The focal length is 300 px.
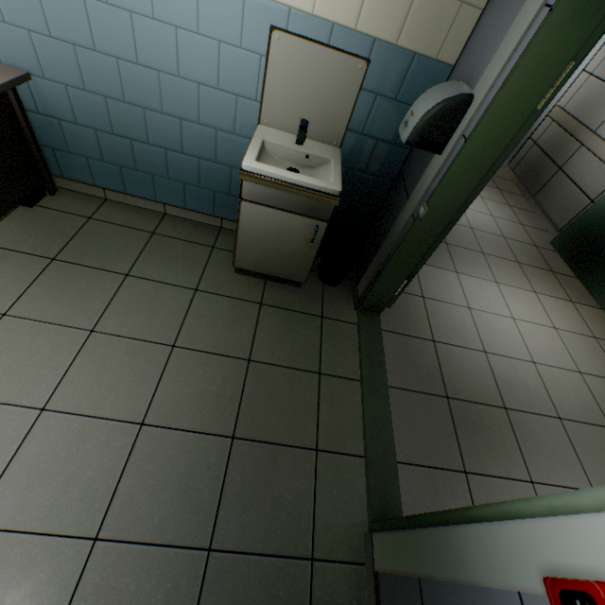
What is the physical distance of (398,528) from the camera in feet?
4.50

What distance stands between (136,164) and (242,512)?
255cm

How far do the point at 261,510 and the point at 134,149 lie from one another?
261 centimetres

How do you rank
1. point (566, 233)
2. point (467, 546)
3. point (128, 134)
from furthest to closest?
point (566, 233) → point (128, 134) → point (467, 546)

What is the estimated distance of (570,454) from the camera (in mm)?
2238

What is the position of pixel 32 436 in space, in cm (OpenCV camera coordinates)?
(-135, 67, 151)

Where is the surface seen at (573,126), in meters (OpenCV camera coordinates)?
(4.03, -2.62, 4.50)

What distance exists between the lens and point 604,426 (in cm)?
248

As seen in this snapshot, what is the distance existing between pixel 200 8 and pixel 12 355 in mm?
2219

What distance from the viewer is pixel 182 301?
2.22m

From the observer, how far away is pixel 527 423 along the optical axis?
91.0 inches

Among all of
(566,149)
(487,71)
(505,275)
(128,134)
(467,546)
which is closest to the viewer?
(467,546)

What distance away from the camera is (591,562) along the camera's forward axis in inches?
25.6

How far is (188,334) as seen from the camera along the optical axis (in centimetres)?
207

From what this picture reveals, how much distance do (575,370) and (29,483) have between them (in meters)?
4.06

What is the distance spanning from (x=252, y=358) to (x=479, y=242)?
3.34 meters

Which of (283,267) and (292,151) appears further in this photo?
(283,267)

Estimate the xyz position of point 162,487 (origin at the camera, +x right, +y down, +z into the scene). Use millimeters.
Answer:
(-705, 928, 1519)

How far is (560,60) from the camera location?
1.24 m

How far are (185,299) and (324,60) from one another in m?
1.79

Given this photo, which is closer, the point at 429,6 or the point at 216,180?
the point at 429,6

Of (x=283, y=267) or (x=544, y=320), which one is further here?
(x=544, y=320)

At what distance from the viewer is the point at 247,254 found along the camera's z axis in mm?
2293
